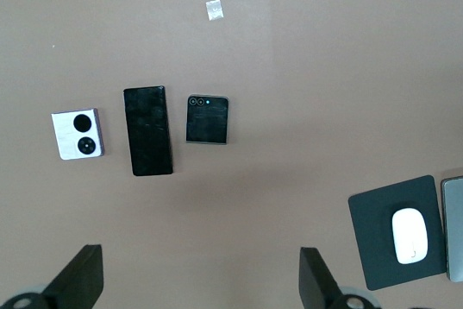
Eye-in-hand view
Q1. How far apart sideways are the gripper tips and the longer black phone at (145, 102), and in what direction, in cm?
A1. 12.5 centimeters to the left to line up with the longer black phone at (145, 102).

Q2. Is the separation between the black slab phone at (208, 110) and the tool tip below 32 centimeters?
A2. Nope

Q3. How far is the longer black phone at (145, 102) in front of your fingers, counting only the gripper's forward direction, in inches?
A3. 16.5 inches or so.

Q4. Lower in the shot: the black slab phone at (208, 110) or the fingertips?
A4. The fingertips are lower in the shot.

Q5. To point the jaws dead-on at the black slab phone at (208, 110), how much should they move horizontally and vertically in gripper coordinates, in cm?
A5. Aligning the claw with the black slab phone at (208, 110) in the gripper's own frame takes 1.7 centimeters to the left and 5.5 centimeters up.

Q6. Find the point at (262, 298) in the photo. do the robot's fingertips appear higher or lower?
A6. In the photo, the robot's fingertips appear higher than the point at (262, 298).

